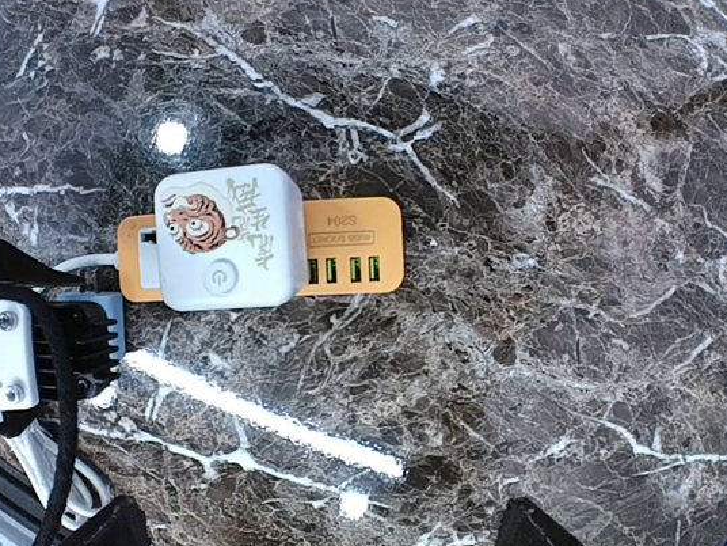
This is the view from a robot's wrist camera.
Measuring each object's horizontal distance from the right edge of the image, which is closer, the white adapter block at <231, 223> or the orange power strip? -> the orange power strip
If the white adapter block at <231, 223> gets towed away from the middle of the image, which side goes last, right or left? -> right
